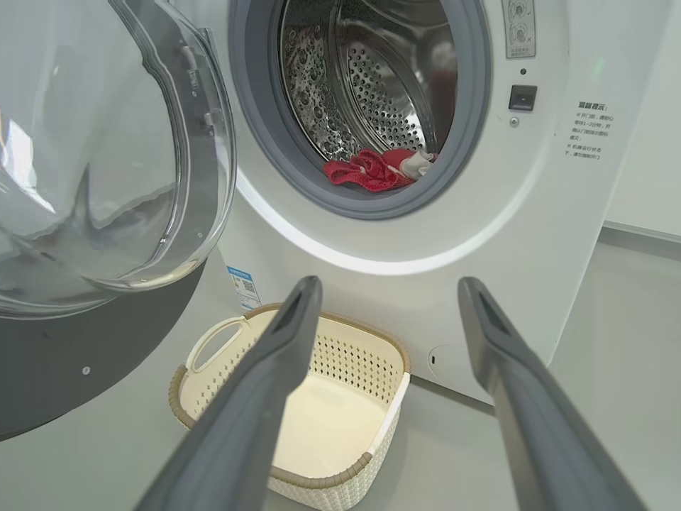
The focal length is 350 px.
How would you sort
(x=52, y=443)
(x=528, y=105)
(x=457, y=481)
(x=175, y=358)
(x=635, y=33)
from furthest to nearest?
(x=175, y=358)
(x=52, y=443)
(x=457, y=481)
(x=528, y=105)
(x=635, y=33)

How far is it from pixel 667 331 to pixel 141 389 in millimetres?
959

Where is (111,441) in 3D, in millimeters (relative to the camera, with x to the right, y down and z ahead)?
(-340, 276, 517)

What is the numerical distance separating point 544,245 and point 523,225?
0.096ft

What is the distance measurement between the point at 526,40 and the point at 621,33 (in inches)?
2.62

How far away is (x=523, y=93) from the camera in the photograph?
0.286 meters

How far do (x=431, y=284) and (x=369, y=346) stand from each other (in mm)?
141

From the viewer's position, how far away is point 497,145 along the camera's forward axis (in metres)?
0.318

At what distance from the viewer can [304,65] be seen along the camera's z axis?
685 millimetres

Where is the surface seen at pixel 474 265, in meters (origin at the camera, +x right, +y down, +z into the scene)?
(0.148, 0.011, 0.373)

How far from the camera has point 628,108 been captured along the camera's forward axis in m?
0.242

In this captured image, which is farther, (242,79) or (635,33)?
(242,79)

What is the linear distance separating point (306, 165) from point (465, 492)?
483 mm

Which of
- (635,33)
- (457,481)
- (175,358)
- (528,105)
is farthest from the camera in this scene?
(175,358)

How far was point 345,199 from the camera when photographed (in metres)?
0.444

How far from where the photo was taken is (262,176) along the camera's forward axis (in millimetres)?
503

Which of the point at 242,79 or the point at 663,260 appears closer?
the point at 242,79

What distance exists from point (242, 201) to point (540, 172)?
15.30 inches

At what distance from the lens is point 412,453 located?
17.95 inches

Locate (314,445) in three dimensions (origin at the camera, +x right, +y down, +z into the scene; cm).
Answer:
(-3.8, 26.8, 47.2)

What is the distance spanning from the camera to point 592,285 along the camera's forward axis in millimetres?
710

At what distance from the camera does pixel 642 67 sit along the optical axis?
0.746ft

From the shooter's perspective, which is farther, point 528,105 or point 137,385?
point 137,385
